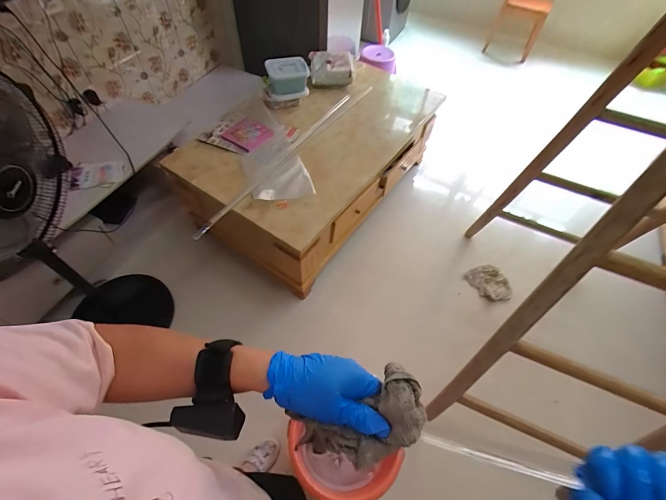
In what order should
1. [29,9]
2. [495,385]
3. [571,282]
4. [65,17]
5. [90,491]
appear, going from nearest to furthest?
[90,491] < [571,282] < [29,9] < [65,17] < [495,385]

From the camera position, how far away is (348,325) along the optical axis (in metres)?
1.72

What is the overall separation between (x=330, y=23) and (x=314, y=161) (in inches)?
38.90

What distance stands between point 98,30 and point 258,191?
2.991 feet

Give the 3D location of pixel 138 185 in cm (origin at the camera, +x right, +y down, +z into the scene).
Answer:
(-90.9, -30.4, 152.1)

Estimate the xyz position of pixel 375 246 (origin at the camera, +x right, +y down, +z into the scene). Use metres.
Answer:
(0.251, -0.019, 1.897)

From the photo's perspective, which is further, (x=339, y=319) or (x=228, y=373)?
(x=339, y=319)

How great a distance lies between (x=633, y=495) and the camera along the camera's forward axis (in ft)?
0.82

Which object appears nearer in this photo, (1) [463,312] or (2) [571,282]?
(2) [571,282]

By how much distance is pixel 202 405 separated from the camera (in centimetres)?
35.1

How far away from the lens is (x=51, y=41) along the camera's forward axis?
1.20 meters

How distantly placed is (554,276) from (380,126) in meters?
1.08

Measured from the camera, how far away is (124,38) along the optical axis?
54.88 inches

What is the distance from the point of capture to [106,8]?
131.6 cm

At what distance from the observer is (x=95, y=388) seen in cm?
30.8

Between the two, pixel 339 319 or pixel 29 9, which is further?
pixel 339 319

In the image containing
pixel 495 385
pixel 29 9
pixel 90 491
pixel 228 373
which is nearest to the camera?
pixel 90 491

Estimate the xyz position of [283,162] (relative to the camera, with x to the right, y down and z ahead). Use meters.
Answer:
(-0.221, -0.387, 1.440)

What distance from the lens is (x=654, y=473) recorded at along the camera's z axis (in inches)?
10.11

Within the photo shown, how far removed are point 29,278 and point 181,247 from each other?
53.8cm

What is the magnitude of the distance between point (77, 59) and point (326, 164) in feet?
3.53

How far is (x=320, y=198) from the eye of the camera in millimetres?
1303

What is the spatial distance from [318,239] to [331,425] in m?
1.05
